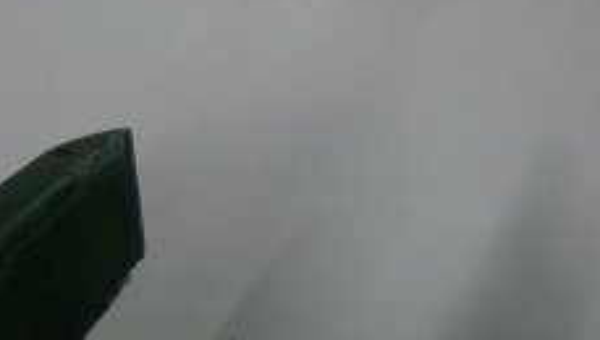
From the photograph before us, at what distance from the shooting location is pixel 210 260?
5.39 inches

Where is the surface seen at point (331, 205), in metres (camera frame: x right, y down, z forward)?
(0.008, 0.009, 0.143)

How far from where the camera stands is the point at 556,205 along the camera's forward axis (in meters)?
0.141

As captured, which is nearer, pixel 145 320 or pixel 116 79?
pixel 145 320

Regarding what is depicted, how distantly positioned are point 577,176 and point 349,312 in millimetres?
71

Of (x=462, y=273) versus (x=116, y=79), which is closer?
(x=462, y=273)

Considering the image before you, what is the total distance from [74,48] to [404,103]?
96 mm

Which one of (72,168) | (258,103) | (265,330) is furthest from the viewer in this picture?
(258,103)

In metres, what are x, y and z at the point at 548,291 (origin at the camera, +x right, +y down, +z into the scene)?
(0.058, 0.029, 0.131)

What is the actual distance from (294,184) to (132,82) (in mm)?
55

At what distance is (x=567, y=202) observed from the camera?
0.463 feet

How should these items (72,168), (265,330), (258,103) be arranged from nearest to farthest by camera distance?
(72,168), (265,330), (258,103)

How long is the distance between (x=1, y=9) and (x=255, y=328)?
4.86 inches

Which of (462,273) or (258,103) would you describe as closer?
(462,273)

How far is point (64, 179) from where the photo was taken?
3.01 inches

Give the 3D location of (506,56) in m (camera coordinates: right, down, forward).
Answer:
(0.063, -0.034, 0.165)

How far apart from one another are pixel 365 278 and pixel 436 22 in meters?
0.085

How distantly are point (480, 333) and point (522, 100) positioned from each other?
2.68 inches

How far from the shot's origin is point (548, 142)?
0.493ft

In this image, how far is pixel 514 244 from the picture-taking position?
0.447 ft

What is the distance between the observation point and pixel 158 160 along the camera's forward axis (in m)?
0.150

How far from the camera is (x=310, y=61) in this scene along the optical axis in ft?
0.540

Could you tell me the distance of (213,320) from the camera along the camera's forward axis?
13.0 centimetres
